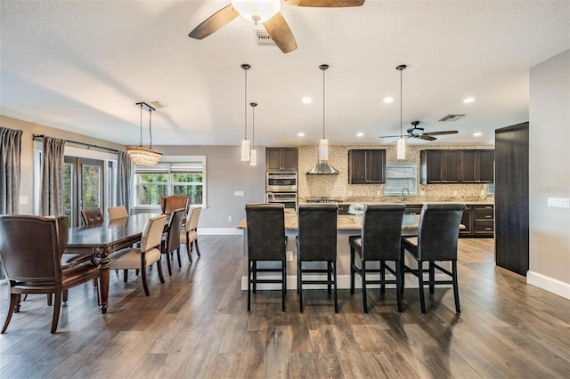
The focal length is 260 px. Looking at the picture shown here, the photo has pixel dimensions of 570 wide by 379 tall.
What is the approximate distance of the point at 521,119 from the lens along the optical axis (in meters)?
4.78

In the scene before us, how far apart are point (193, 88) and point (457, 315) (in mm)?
3769

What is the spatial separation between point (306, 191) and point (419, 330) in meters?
5.04

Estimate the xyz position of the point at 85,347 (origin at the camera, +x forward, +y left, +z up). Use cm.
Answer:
(206, 157, -124)

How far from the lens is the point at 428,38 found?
2.21m

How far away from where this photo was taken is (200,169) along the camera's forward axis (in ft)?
23.5

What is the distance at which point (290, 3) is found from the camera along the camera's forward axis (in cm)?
145

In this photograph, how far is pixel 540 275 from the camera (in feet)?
9.84

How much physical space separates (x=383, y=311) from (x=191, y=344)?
181 cm

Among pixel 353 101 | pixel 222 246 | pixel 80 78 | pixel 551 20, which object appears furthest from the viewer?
pixel 222 246

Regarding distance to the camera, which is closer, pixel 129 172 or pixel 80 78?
pixel 80 78

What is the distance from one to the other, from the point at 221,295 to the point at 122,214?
2825mm

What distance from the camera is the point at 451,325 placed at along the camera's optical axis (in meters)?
2.35

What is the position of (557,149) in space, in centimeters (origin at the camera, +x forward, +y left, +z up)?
(277, -288, 43)

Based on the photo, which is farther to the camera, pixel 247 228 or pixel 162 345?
pixel 247 228

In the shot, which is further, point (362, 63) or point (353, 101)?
point (353, 101)

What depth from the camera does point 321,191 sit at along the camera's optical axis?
23.4 feet

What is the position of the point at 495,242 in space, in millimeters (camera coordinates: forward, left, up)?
(4094, -3287, -827)

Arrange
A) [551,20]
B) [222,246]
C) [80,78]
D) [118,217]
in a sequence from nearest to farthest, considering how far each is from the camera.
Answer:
[551,20] → [80,78] → [118,217] → [222,246]

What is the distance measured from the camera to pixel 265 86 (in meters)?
3.20

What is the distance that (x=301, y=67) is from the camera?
2695mm

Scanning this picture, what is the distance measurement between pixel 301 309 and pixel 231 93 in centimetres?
270

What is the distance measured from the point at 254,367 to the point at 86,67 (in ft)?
10.3
